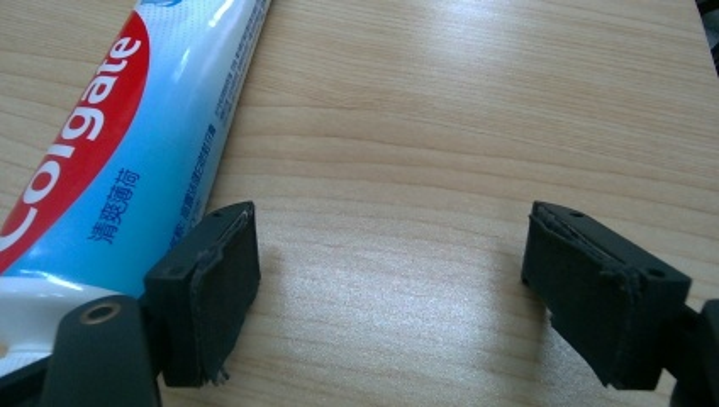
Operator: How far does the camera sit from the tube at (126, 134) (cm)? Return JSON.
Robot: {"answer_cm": 9.1}
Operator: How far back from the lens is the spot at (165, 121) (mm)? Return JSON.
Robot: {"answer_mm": 97}
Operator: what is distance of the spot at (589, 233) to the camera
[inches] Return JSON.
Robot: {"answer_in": 2.9}
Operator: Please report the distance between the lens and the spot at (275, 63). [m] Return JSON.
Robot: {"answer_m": 0.150}
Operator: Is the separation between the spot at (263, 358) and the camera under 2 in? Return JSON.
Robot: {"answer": false}
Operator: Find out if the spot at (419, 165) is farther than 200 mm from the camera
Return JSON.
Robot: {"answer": false}
